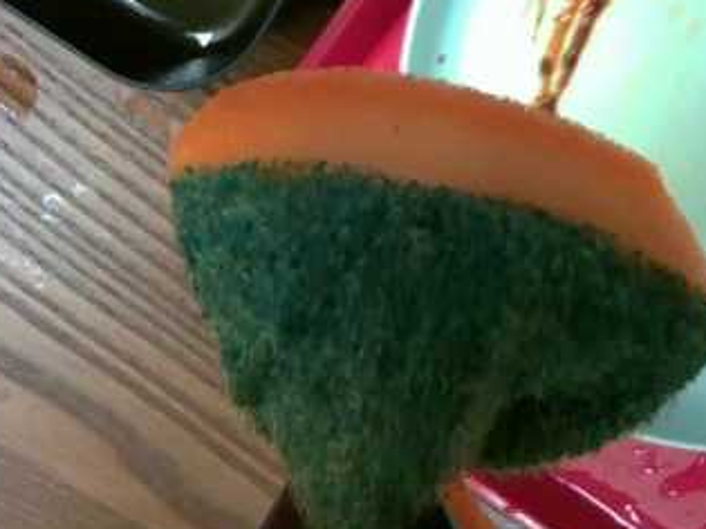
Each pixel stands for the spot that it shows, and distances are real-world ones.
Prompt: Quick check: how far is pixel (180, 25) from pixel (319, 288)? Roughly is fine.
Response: 6 inches

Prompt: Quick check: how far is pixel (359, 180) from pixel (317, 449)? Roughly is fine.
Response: 1 inch

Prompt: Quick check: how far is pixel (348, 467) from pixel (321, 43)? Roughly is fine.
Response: 5 inches

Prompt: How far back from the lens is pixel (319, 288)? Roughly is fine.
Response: 3 inches

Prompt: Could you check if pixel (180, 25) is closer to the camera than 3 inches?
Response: No

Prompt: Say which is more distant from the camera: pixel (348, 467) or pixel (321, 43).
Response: Pixel (321, 43)

